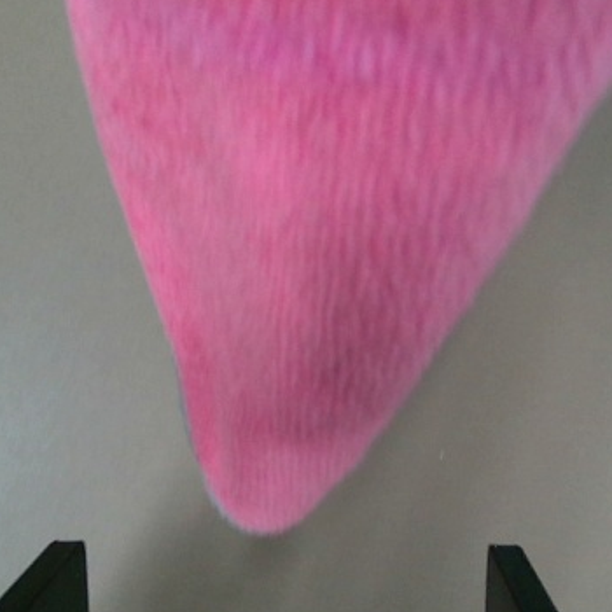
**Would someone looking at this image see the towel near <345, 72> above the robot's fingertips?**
Yes.

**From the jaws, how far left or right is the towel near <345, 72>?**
To line the gripper up with the towel near <345, 72>, it needs to move 1.3cm to the right.

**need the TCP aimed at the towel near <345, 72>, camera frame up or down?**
To point straight at the towel near <345, 72>, the robot's hand shifts in its camera picture up.

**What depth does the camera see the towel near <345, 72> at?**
The photo places the towel near <345, 72> at a depth of 15.6cm.

